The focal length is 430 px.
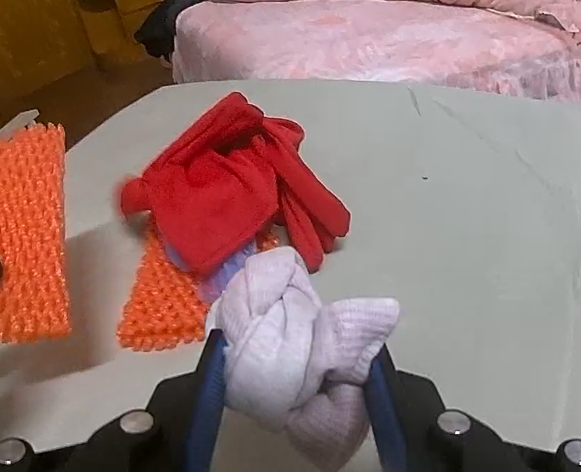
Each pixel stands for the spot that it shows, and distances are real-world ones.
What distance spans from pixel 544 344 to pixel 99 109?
2490 mm

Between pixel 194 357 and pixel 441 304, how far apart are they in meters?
0.139

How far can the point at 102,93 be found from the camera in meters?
2.441

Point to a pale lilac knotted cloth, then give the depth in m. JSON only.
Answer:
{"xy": [295, 340], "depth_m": 0.103}

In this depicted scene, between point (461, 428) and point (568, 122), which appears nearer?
point (461, 428)

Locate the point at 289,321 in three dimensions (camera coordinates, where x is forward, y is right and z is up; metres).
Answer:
(0.107, 0.000, -0.021)

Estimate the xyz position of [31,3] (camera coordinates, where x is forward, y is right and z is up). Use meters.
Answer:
(2.585, -2.049, 1.840)

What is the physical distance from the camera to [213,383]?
0.319 ft

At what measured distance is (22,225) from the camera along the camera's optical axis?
0.186 meters

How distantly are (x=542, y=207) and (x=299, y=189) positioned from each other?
0.169 m

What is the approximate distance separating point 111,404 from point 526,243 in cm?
26.4

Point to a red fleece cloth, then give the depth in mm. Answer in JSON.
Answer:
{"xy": [225, 192], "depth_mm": 247}

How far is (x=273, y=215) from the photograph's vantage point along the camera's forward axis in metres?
0.249

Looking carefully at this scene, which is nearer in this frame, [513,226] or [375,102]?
[513,226]

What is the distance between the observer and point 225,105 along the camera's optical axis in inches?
11.54

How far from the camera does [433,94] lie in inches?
16.16

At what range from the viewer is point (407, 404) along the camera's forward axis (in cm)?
8.4

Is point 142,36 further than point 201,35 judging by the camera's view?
Yes

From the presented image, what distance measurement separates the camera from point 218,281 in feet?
0.767
